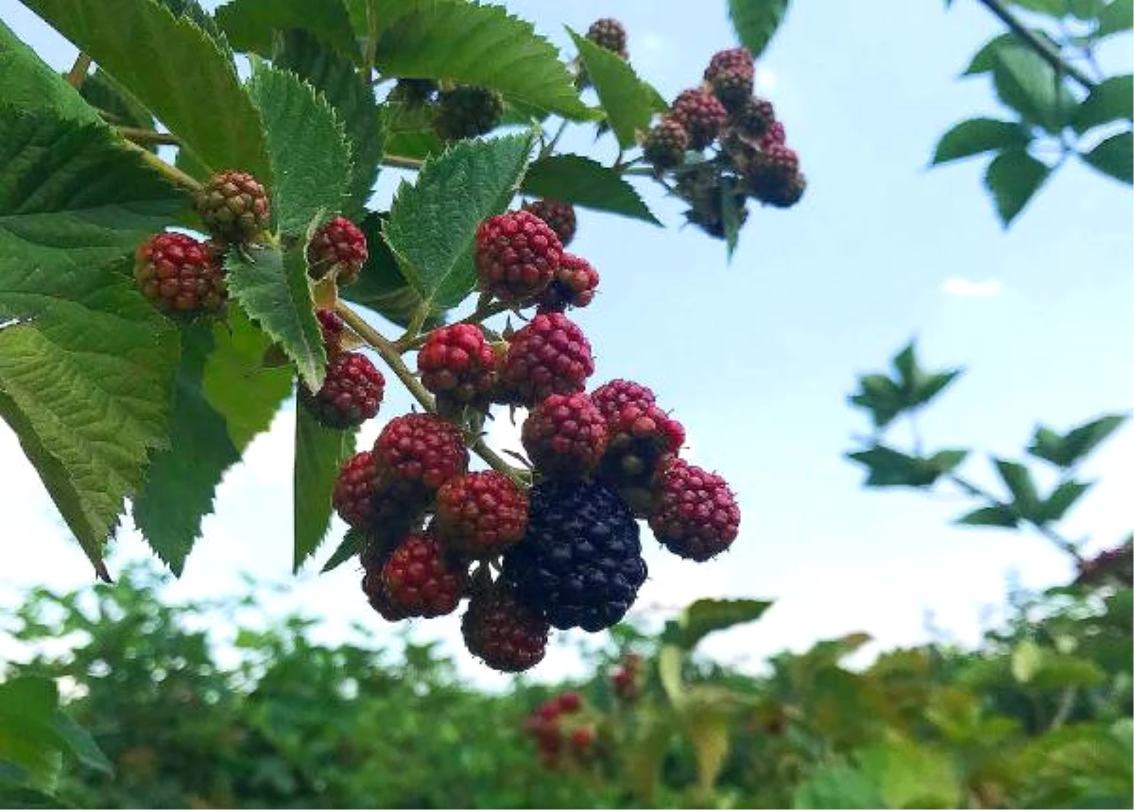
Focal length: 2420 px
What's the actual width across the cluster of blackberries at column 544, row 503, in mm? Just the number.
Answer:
60
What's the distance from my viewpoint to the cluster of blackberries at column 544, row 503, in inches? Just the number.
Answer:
15.1
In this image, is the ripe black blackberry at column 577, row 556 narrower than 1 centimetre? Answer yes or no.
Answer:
No.
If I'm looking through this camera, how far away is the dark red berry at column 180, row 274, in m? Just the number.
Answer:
0.371
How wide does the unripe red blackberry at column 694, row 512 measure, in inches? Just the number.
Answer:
0.5
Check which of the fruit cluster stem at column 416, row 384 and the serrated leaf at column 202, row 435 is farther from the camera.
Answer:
serrated leaf
